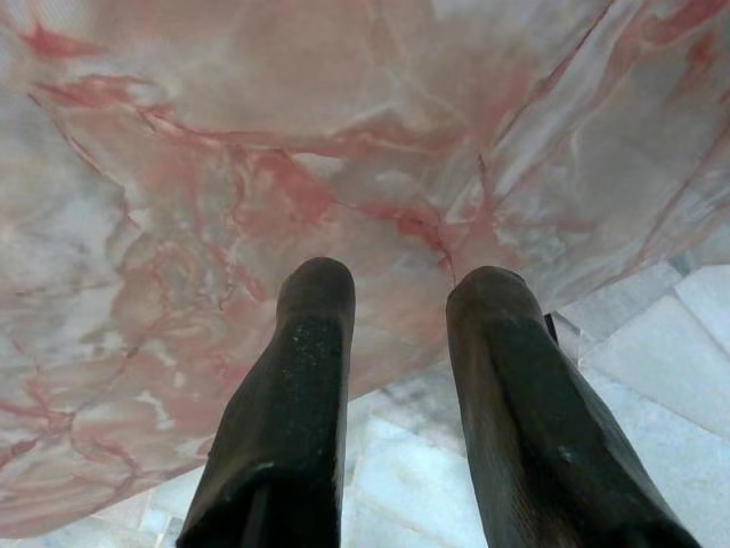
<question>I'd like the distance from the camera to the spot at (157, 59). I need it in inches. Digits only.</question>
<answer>6.8</answer>
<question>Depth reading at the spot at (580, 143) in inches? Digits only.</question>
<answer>12.9</answer>
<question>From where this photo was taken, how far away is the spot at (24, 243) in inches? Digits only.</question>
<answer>8.2</answer>
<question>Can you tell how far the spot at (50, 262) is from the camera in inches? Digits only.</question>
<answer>8.7</answer>
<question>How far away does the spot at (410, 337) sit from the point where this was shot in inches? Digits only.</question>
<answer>18.2</answer>
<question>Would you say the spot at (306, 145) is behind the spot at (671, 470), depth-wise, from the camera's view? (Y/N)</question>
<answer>N</answer>
